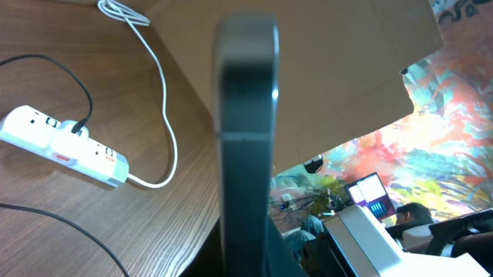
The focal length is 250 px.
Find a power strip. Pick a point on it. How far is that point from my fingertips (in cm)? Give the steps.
Where the fingertips would meet: pixel (244, 227), depth ≈ 9.5 cm
Power strip: pixel (31, 130), depth ≈ 37.5 cm
Ahead = object depth - fingertip depth = 37.5 - 9.5 = 28.0 cm
Right of the fingertips ≈ -32.6 cm
Down from the fingertips ≈ -4.8 cm
Straight-line distance = √(ahead² + right² + down²) = √(28.0² + (-32.6)² + (-4.8)²) = 43.2 cm
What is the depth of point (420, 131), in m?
2.278
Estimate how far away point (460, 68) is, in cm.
203.1
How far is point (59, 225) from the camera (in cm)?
37.9
